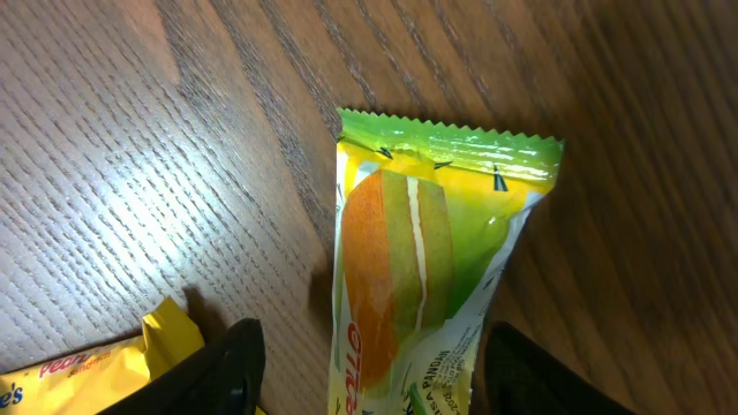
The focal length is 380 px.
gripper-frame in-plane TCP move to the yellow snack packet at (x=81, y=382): left 8.0 centimeters and down 1.7 centimeters
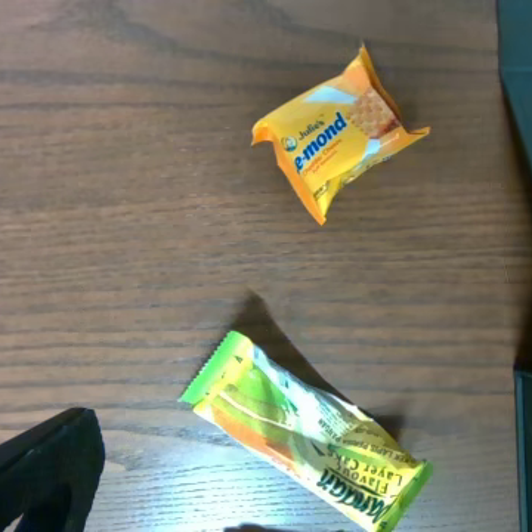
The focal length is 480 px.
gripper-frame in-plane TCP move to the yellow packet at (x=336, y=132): right 0.9 centimeters and up 2.8 centimeters
